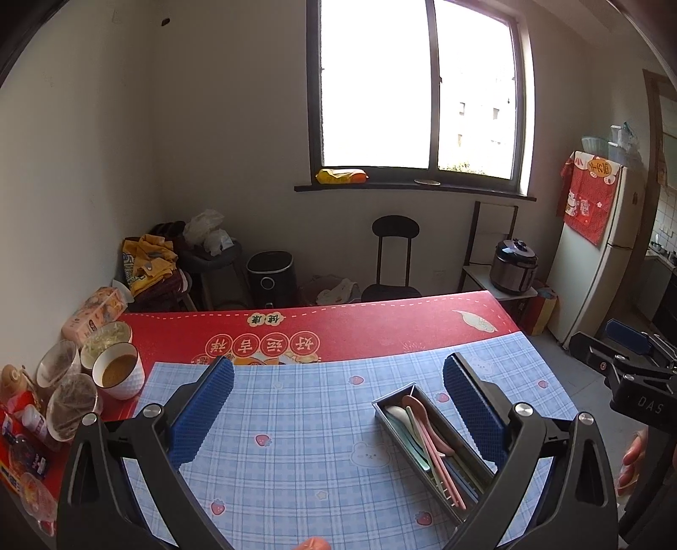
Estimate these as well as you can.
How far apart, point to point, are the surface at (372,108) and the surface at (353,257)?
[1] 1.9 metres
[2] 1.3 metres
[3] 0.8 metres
[3] 0.8 metres
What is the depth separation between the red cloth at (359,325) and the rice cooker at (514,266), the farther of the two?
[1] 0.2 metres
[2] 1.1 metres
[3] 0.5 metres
[3] 0.5 metres
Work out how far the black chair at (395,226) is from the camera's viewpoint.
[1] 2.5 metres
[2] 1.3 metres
[2] 1.3 metres
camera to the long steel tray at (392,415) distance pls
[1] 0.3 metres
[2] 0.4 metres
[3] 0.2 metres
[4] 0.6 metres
[2] 0.4 metres
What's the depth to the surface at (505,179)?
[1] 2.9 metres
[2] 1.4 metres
[2] 1.4 metres
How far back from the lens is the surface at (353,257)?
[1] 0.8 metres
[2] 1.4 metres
[2] 1.4 metres
